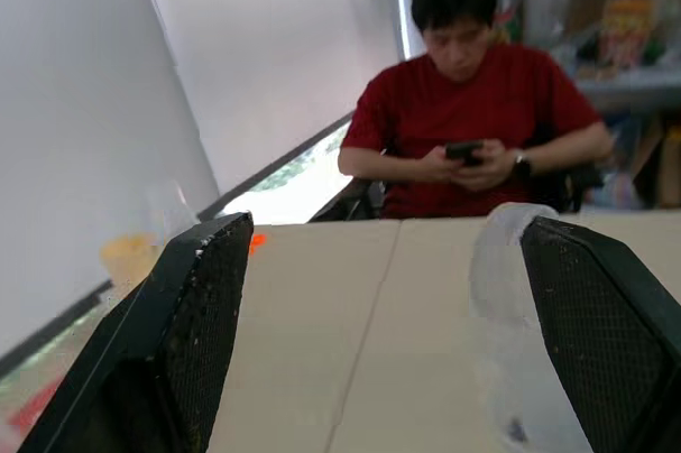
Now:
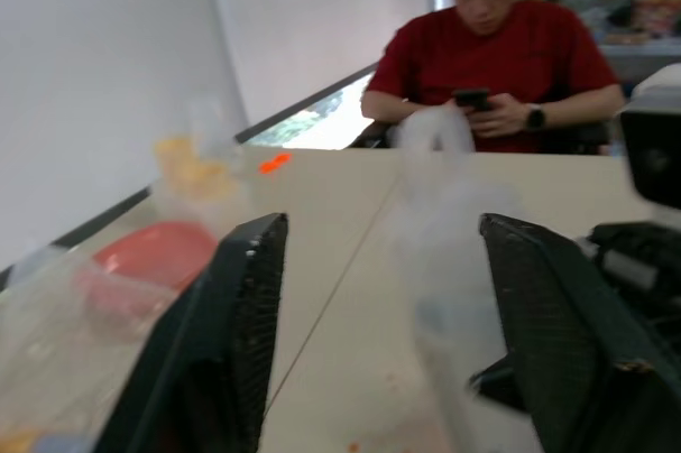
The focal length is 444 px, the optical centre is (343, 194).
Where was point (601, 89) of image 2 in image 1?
[586, 128]
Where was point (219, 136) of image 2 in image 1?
[182, 219]
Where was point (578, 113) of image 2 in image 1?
[567, 155]
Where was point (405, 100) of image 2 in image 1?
[383, 153]
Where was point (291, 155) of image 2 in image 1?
[267, 235]
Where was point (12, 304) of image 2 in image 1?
out of view
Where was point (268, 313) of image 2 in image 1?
on the gripper
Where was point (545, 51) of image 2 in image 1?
[525, 93]
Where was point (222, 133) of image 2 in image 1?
[186, 216]
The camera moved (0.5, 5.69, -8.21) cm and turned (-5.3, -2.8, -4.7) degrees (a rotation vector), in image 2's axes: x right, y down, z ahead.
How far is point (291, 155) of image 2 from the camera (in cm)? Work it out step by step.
Match in image 1: (267, 235)
Lens distortion: small
With the camera's turn undone = (267, 235) rotated by (5.3, 2.8, 4.7) degrees = (288, 188)
Disparity in y = 188 - 155 = 33 px
Pixels from centre = 188 - 194 = -6 px
Depth = (focal length * move down - pixels from centre * move ahead) / disparity = (444 * 5.69 - (-6) * (-8.21)) / 33 = (2526.36 - 49.26) / 33 = 2477.1 / 33 = 75.1 cm
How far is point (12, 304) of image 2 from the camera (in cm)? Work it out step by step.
Match in image 1: out of view, so can't triangulate
Depth by eye ≈ 40.3 cm
